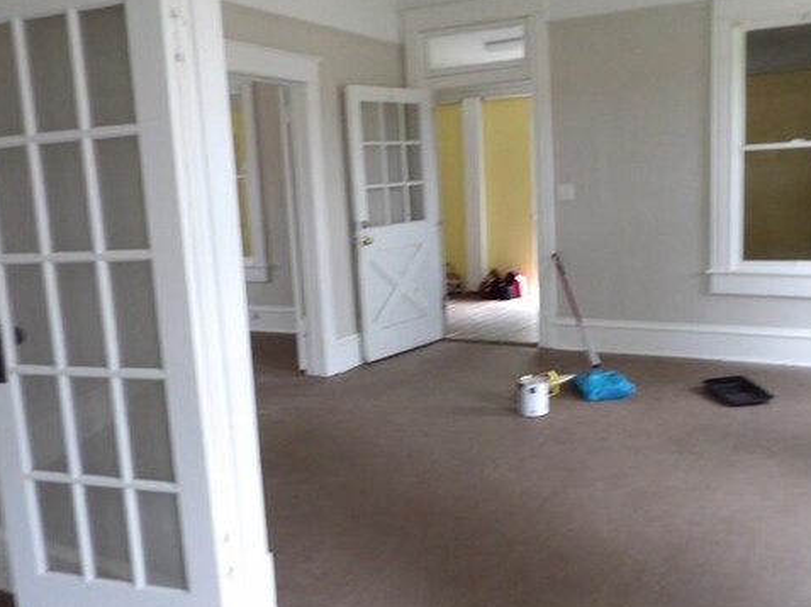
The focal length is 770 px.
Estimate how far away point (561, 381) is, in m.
4.773
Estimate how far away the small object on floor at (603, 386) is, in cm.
464.8
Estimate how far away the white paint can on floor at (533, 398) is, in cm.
435.2
